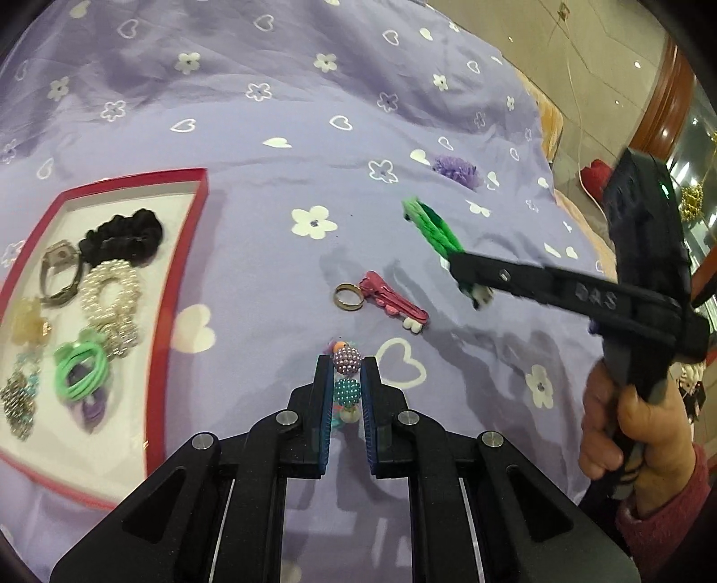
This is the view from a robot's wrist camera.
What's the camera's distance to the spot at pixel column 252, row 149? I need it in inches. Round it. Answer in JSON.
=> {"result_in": 11}
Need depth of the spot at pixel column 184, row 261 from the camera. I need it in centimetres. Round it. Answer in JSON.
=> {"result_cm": 19}
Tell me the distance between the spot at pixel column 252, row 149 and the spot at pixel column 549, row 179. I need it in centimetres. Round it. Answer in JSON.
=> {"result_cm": 79}
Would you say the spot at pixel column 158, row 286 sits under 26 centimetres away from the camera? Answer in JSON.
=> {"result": true}
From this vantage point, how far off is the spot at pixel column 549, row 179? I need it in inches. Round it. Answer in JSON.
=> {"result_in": 23}
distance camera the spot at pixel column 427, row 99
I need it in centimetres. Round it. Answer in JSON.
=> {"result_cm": 44}
